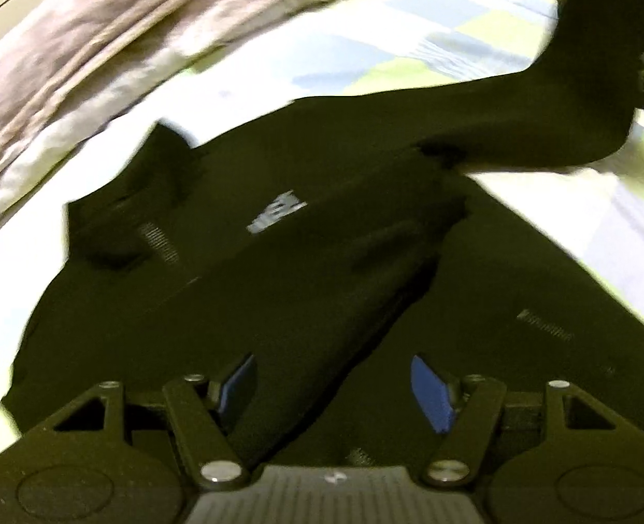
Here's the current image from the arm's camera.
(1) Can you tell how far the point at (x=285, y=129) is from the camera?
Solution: Approximately 394 mm
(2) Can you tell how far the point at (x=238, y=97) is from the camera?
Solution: Approximately 488 mm
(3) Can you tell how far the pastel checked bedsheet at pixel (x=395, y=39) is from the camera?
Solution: Approximately 514 mm
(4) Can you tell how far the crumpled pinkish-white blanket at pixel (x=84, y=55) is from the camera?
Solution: Approximately 438 mm
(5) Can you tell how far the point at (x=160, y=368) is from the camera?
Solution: Approximately 281 mm
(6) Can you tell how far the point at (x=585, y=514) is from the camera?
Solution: Approximately 41 mm
